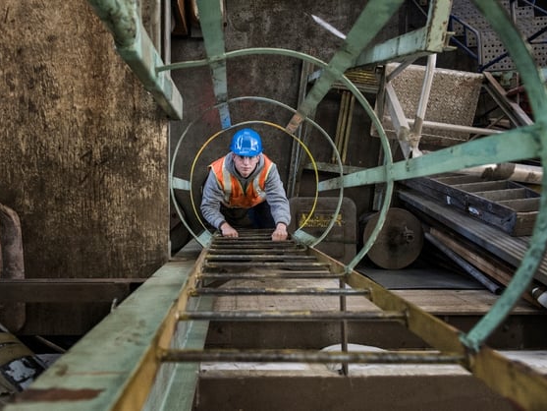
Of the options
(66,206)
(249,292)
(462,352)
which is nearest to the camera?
(462,352)

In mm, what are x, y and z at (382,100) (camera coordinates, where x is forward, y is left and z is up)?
(5229, -1549, 1490)

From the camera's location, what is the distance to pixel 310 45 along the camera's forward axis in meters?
5.96

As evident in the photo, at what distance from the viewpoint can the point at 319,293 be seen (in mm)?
1647

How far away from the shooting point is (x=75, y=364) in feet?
3.04

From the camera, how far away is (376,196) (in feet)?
20.1

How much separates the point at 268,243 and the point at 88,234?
4.93 feet

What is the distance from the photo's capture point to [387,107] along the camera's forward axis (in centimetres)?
501

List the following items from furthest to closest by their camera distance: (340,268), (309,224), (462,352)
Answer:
(309,224)
(340,268)
(462,352)

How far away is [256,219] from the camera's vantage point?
5.04m

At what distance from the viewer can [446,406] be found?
9.37 feet

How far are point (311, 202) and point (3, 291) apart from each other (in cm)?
372

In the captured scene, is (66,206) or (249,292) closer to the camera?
(249,292)

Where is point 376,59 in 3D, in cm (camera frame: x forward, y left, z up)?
(194, -54, 77)

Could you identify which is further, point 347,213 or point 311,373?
point 347,213

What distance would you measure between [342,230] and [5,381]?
411 centimetres

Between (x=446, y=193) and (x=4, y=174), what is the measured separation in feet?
16.8

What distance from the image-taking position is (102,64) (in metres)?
2.78

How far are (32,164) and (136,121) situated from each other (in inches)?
33.4

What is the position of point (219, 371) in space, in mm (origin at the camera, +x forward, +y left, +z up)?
(2795, 420, -1281)

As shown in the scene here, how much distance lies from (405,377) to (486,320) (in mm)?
2077

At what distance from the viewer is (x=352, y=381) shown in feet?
8.96

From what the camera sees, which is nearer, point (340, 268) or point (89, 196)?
point (340, 268)
